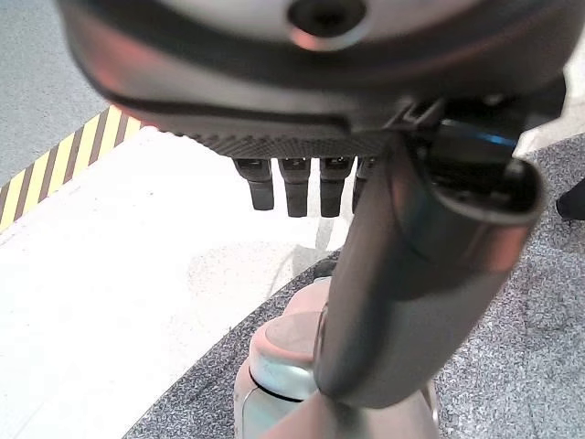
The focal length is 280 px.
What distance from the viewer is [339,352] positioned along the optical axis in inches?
3.35

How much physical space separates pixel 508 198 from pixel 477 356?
0.502 metres

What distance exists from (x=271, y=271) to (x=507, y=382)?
0.422 metres

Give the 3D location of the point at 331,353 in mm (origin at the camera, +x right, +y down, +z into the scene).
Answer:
(8, 40, 89)

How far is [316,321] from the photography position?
17.1cm

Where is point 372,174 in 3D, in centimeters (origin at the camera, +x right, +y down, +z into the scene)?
(1.5, -1.3, 6.4)

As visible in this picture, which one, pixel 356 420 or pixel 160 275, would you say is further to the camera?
pixel 160 275

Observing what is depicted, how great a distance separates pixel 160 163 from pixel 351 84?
0.541 metres

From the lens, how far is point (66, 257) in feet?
1.600

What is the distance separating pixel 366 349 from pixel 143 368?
1.731ft

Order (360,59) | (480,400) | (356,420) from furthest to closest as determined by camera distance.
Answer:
1. (480,400)
2. (356,420)
3. (360,59)

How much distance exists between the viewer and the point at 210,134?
6.7 cm

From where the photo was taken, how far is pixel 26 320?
0.476 m

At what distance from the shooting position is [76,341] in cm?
47.1

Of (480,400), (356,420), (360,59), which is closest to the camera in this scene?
(360,59)

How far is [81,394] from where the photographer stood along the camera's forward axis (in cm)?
46.2

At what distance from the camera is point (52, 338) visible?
47.2cm

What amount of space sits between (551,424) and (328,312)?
590mm

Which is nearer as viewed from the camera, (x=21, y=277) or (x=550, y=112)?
(x=550, y=112)

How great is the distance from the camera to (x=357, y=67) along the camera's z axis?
0.047m

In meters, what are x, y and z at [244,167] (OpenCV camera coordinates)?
(-0.030, -0.030, 0.132)

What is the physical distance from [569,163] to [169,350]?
75.4cm

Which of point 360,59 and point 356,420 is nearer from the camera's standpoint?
point 360,59
